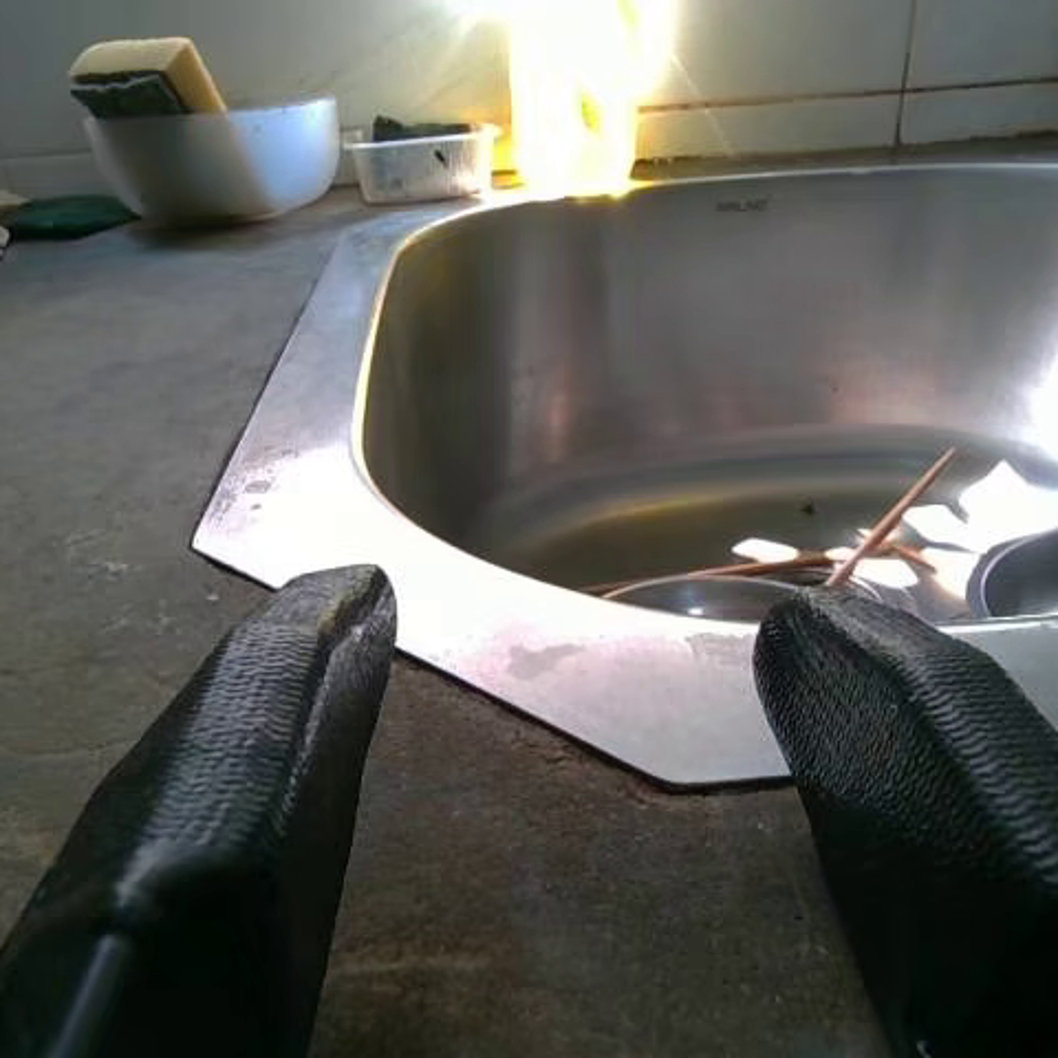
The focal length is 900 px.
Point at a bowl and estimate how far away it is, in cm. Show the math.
Location: (230, 166)
Edges: (104, 174), (339, 155)
Size in the image = sqrt((339 - 104)**2 + (174 - 155)**2) = 236 px
Real size ~ 12.5 cm
Depth = focal length * real size / size in the image = 900 * 12.5 / 236 = 47.7 cm
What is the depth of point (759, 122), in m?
0.57
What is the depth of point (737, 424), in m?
0.59
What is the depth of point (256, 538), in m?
0.17
